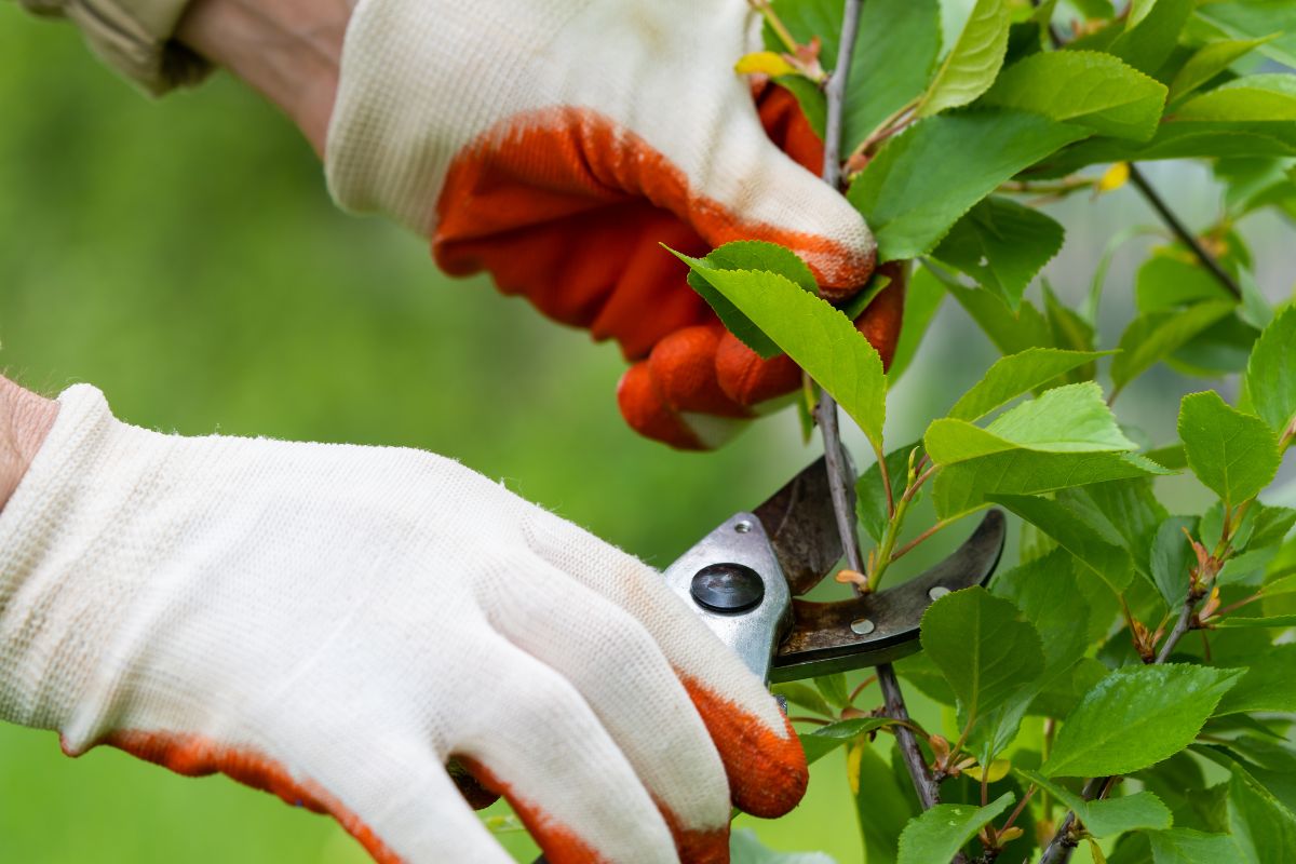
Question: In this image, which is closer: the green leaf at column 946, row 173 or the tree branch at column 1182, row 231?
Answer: the green leaf

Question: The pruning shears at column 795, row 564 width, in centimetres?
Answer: approx. 5.2cm

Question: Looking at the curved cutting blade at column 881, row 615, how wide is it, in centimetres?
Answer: approx. 1.6cm

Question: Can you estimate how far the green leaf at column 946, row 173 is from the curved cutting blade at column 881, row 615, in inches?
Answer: approx. 4.2in

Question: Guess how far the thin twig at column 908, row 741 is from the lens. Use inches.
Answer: approx. 18.5in

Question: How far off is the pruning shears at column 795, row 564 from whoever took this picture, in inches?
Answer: approx. 20.7in

